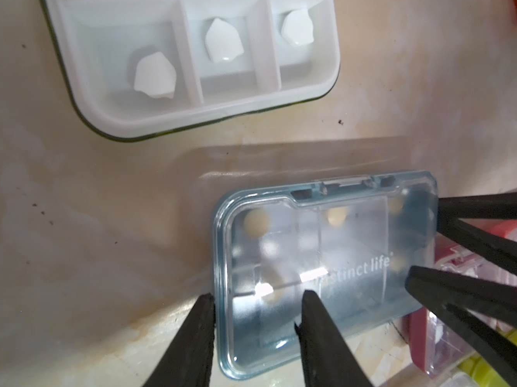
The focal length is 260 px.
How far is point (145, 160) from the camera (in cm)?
9.1
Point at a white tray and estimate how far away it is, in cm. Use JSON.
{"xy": [123, 12], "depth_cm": 7.5}
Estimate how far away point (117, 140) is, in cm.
8.6
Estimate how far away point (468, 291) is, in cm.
10.0
